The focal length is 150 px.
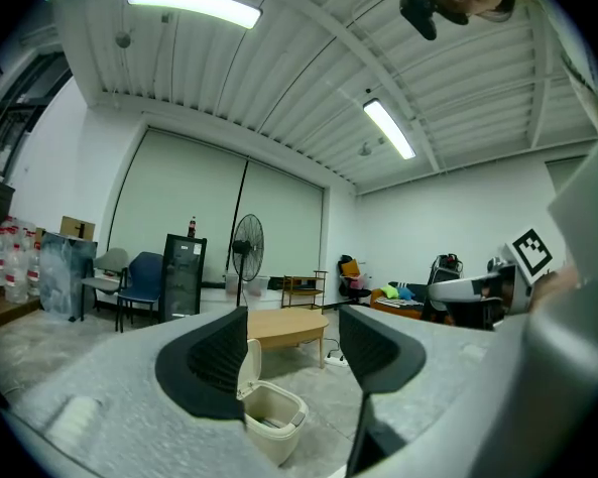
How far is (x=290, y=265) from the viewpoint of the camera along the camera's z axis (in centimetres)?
271.7

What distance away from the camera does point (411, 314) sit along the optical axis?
1810mm

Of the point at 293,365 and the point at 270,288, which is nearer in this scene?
the point at 293,365

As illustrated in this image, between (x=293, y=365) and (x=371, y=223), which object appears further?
(x=371, y=223)

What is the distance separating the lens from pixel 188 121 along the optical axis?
1564 millimetres

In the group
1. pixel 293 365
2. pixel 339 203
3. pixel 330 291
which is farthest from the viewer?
pixel 339 203

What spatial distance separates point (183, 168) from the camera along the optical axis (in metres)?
1.78

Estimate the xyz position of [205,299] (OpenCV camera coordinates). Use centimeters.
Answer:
(-121.9, 79.3, 174.5)

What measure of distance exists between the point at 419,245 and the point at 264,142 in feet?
10.91

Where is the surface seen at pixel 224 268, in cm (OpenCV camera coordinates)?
(-109.7, 44.5, 210.3)

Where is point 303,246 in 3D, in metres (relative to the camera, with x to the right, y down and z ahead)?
(0.076, 0.145, 2.890)

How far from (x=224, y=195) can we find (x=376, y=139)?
256.6 centimetres

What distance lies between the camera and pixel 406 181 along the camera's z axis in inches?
103.16

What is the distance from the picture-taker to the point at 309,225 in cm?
300.6

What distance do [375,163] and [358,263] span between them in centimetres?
216.8

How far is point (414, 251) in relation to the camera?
2.48 m

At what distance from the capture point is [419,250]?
242.2 cm

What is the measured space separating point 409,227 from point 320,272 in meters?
1.99

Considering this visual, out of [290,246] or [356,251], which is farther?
[356,251]

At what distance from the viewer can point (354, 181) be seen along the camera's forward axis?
3.43 meters

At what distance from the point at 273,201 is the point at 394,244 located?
8.315 feet

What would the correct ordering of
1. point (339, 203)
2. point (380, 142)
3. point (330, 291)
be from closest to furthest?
point (380, 142)
point (330, 291)
point (339, 203)

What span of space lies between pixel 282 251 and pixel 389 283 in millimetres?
2215
